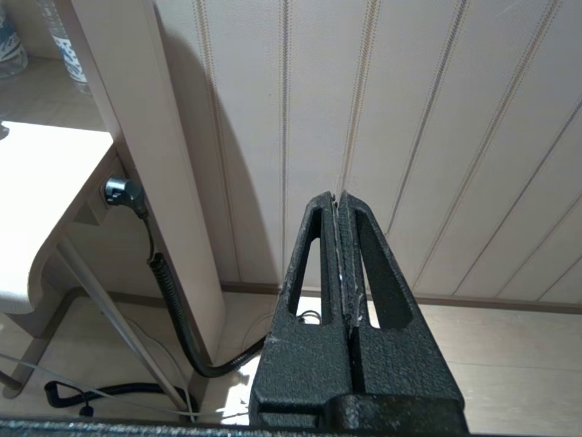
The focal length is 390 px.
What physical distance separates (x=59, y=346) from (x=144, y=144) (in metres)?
0.853

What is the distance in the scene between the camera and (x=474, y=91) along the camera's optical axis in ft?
2.284

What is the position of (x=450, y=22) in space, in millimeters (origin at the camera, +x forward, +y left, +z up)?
(616, -256, 313)

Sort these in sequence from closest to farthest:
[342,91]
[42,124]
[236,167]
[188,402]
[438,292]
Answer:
[42,124]
[342,91]
[236,167]
[188,402]
[438,292]

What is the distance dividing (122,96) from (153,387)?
82.4 centimetres

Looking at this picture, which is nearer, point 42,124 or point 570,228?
point 42,124

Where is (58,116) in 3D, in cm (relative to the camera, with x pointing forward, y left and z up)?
(51.0, 30.0, 13.2)

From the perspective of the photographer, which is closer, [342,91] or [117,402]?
[342,91]

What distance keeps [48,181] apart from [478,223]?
886 mm

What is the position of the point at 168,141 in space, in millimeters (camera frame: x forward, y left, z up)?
(655, 203, 128)

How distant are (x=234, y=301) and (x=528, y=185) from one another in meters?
0.850

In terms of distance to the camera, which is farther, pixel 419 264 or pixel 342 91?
pixel 419 264

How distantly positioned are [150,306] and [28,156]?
2.673 ft

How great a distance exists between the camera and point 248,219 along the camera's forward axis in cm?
98.5

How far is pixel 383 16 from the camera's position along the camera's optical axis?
0.619m

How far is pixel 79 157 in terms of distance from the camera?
45.4cm

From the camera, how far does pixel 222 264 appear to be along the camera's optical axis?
1.137 meters

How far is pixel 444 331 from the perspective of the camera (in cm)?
113.4

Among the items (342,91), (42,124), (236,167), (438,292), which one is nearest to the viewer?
(42,124)

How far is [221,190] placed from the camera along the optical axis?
918 millimetres

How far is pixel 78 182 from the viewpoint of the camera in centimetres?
42.7

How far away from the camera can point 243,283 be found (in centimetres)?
119.5

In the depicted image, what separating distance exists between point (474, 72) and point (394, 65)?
140mm
